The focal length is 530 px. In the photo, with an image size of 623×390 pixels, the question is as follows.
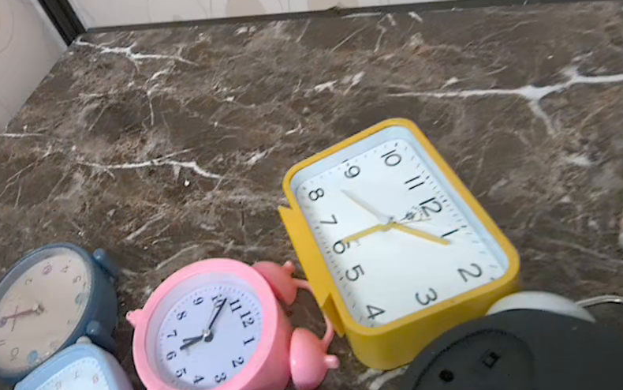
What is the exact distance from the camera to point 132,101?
60.7 cm

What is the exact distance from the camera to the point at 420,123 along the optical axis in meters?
0.467

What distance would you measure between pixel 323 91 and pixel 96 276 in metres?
0.261

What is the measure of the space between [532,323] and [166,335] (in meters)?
0.215

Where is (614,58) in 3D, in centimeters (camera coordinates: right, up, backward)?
(19.7, 8.5, -46.0)

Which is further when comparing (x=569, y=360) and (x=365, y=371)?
(x=365, y=371)

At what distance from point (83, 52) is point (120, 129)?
0.214 metres

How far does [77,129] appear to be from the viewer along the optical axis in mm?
604

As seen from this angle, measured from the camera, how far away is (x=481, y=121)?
0.452 m

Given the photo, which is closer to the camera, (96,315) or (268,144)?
(96,315)

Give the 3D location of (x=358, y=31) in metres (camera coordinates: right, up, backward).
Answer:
(0.036, 0.146, -0.563)

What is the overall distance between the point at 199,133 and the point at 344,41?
0.160 metres

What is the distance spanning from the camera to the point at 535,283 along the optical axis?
362 millimetres

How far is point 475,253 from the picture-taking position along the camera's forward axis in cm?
35.0

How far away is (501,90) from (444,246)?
16.0 cm

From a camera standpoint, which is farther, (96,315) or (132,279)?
(132,279)

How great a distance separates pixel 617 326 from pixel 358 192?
0.154 meters

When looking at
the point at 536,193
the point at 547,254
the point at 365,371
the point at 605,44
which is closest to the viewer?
the point at 365,371

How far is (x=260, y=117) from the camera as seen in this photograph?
52.3 cm

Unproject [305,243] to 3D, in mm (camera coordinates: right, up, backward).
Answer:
(-7, -30, -365)

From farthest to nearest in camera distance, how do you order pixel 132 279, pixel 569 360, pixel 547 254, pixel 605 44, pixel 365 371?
pixel 605 44
pixel 132 279
pixel 547 254
pixel 365 371
pixel 569 360

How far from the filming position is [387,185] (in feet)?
1.305

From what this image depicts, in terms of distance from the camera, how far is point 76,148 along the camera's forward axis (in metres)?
0.581
